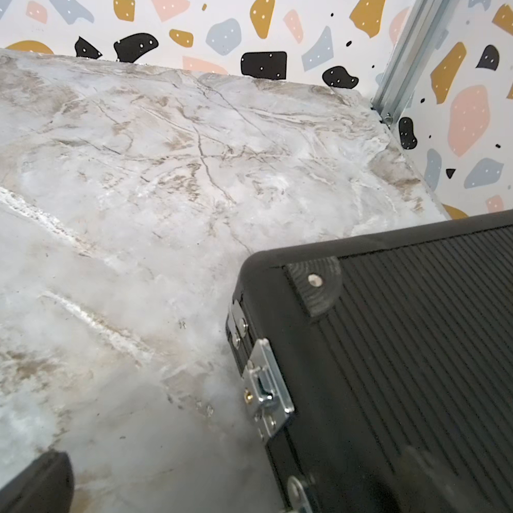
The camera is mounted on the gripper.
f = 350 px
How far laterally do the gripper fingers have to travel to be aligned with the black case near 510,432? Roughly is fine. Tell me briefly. About 9 cm right, I think.
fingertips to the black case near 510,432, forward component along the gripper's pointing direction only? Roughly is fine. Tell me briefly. 2 cm forward.
